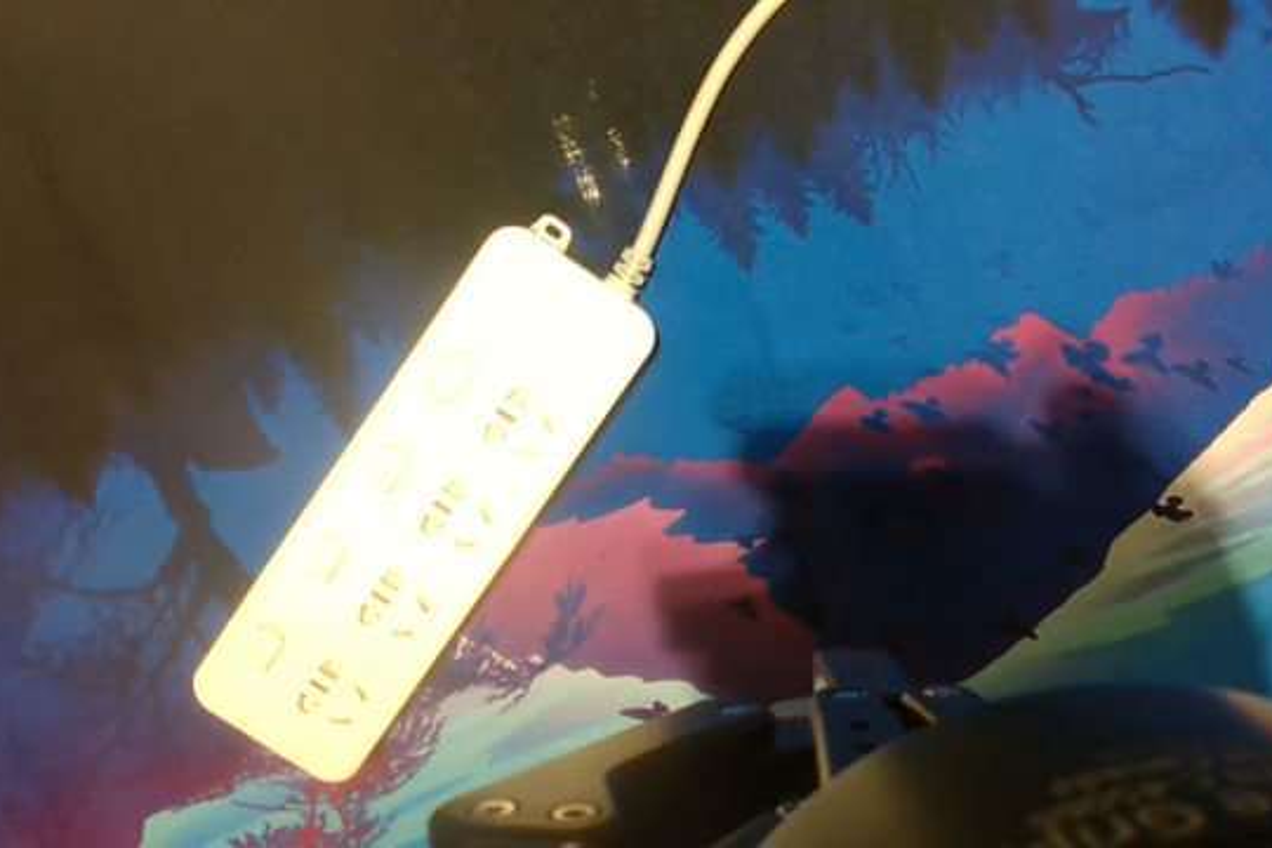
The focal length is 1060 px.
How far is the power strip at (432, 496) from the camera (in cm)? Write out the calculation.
Physical size ≈ 22.8 cm
Edges: (264, 745), (586, 271)
Size in pixels = √((586 − 264)² + (745 − 271)²) = 573 px
Depth = focal length × physical size ÷ size in pixels = 1060 × 22.8 ÷ 573 = 42.2 cm
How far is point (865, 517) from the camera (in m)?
0.429
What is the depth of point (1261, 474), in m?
0.430
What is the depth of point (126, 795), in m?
0.446
